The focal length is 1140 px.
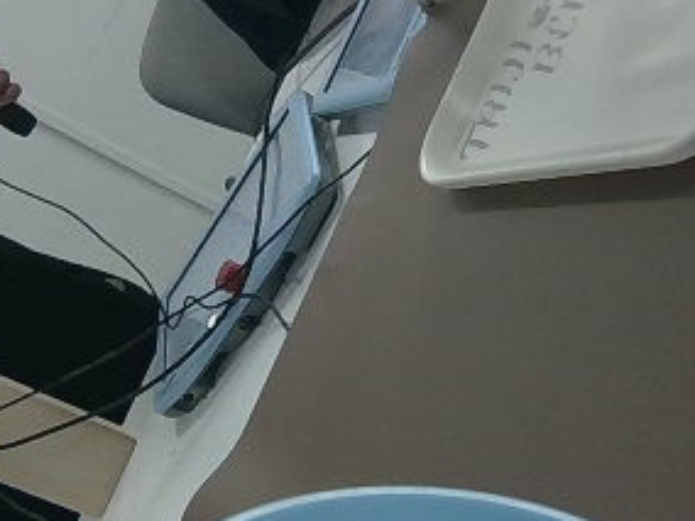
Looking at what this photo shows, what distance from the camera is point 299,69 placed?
1297 mm

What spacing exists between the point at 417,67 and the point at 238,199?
1.760 feet

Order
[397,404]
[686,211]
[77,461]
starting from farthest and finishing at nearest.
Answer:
[77,461]
[397,404]
[686,211]

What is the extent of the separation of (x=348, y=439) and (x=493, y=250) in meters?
0.109

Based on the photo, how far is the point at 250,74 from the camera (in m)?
1.599

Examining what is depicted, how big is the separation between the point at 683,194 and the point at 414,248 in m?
0.184

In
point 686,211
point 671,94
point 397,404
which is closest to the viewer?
point 686,211

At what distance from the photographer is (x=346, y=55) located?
1072 mm

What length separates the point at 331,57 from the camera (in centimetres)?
114.2

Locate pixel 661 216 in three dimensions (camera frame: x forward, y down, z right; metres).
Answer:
(0.380, -0.014, 0.104)

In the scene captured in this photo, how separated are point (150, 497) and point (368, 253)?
559 millimetres

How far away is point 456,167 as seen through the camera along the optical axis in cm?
52.5

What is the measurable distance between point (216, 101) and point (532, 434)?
1256mm

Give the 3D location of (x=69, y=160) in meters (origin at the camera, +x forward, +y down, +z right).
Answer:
(2.442, -0.215, -0.597)

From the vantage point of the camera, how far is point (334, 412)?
0.532 metres

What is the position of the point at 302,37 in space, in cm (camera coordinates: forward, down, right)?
(137.2, -26.6, -5.4)

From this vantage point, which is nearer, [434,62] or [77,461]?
[434,62]

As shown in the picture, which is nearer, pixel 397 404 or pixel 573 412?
pixel 573 412

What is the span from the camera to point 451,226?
515 millimetres

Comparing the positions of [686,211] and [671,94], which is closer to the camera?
[686,211]

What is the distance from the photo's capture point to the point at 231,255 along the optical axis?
42.86 inches

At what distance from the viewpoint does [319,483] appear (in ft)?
1.684

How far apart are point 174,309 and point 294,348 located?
578 mm
